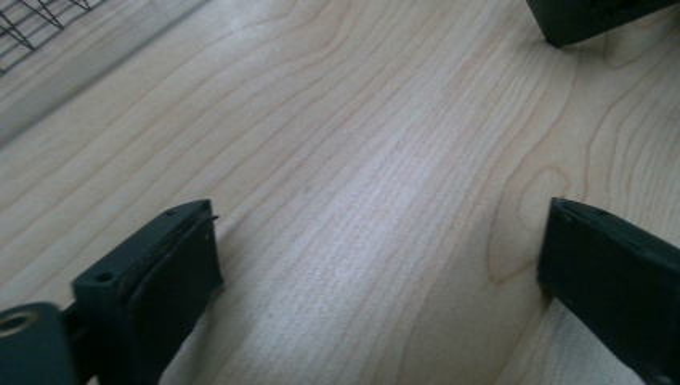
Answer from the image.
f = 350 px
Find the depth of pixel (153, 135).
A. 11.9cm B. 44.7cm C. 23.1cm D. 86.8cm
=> A. 11.9cm
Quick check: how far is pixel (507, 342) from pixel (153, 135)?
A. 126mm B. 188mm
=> A. 126mm
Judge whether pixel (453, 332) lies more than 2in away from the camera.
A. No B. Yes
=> B. Yes
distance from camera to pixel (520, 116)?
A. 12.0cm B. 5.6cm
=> A. 12.0cm
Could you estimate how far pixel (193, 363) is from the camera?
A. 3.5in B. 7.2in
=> A. 3.5in
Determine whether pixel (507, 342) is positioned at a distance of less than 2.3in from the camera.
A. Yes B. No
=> B. No
